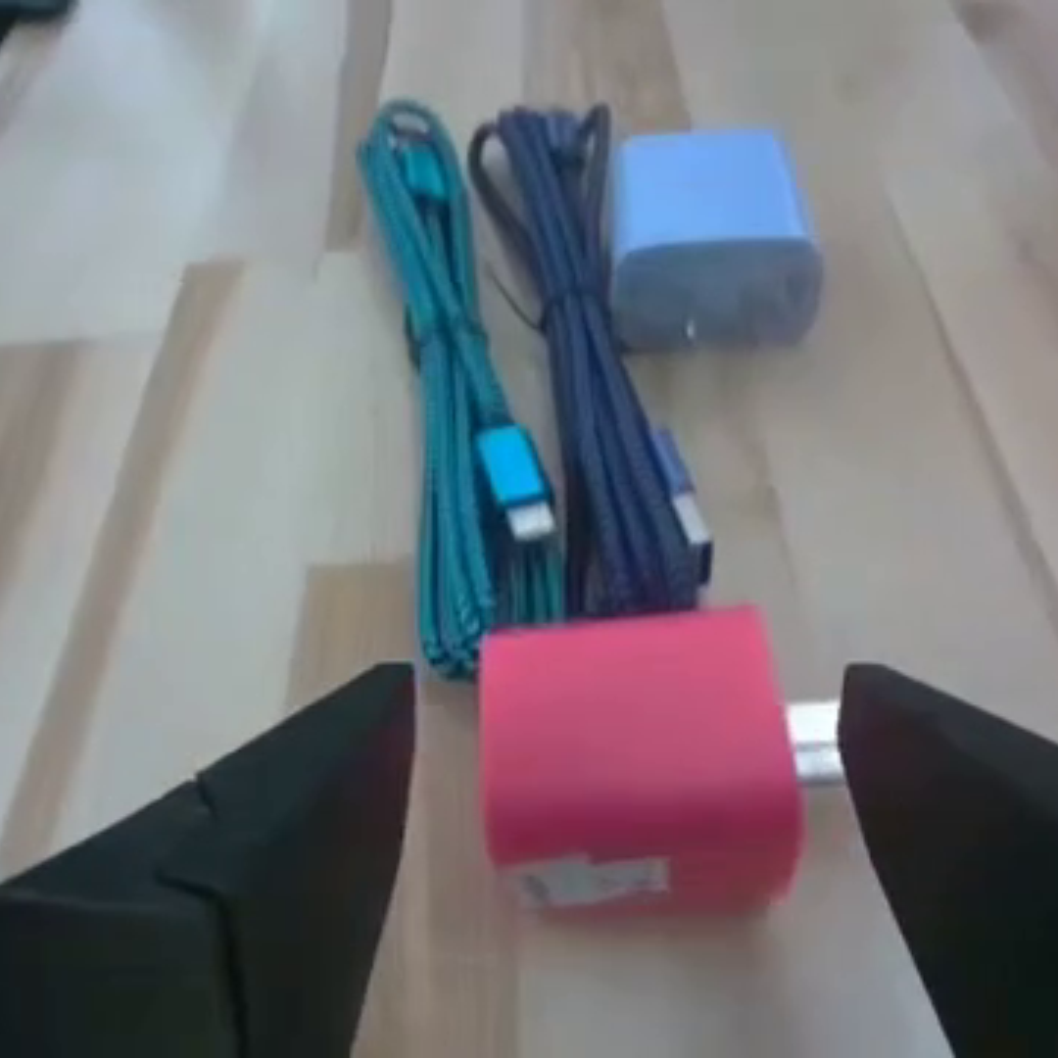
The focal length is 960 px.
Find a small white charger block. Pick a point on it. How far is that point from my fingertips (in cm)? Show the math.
Where the fingertips would meet: pixel (633, 699), depth ≈ 10.9 cm
Small white charger block: pixel (718, 277), depth ≈ 18.7 cm
Ahead = object depth − fingertip depth = 18.7 − 10.9 = 7.8 cm
Right of the fingertips ≈ 2.4 cm
Down from the fingertips ≈ -6.9 cm
Total distance = √(ahead² + right² + down²) = √(7.8² + 2.4² + (-6.9)²) = 10.7 cm
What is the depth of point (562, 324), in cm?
19.1
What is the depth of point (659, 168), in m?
0.197
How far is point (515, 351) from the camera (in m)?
0.205
